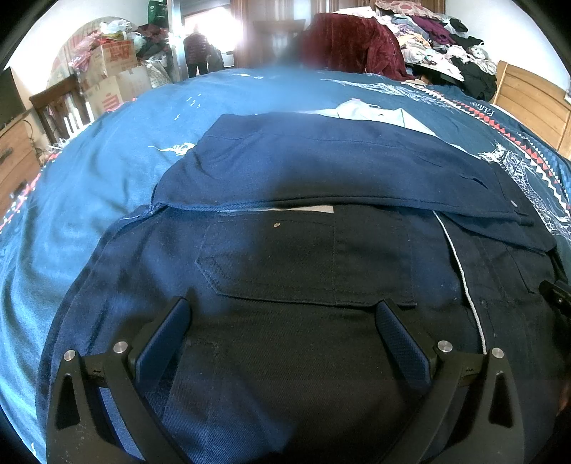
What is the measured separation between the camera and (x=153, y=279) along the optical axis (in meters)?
0.105

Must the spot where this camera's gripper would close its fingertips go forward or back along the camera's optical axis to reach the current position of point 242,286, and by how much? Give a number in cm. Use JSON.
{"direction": "back", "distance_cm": 2.5}

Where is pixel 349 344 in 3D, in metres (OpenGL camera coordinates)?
(0.029, -0.046, -0.085)

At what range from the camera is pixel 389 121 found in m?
0.292

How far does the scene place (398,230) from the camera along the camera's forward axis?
4.97 inches

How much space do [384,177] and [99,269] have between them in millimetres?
216

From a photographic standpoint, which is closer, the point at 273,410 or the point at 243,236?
the point at 273,410

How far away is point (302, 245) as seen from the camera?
120mm

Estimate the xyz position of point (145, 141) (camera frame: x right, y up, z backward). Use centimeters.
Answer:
(-18.6, 12.9, -23.0)

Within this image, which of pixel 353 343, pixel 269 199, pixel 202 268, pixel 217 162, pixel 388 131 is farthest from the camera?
pixel 388 131

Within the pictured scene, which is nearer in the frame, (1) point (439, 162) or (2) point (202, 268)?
(2) point (202, 268)

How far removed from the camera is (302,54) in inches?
41.75

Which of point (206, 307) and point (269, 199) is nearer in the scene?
point (206, 307)

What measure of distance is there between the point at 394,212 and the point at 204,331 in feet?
0.448

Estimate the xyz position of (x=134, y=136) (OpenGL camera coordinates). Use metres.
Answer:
(-0.223, 0.152, -0.246)

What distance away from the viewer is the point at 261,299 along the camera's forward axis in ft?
0.333

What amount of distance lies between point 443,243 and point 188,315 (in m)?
0.162

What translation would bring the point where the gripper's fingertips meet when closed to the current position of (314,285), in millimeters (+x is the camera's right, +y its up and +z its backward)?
(15, 11, 25)

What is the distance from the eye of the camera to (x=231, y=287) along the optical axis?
0.106 m

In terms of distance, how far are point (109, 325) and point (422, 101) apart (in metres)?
0.819

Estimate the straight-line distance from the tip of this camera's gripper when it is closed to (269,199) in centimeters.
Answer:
6.1

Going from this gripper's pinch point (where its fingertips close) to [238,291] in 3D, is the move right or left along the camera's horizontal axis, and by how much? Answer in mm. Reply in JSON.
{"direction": "left", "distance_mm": 22}

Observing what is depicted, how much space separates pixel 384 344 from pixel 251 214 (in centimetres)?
10.5

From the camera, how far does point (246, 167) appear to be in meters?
0.171

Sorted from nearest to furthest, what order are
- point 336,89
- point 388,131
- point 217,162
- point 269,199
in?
point 269,199 < point 217,162 < point 388,131 < point 336,89

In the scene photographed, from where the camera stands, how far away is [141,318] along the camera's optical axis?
88 mm

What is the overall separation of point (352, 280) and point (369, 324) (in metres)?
0.025
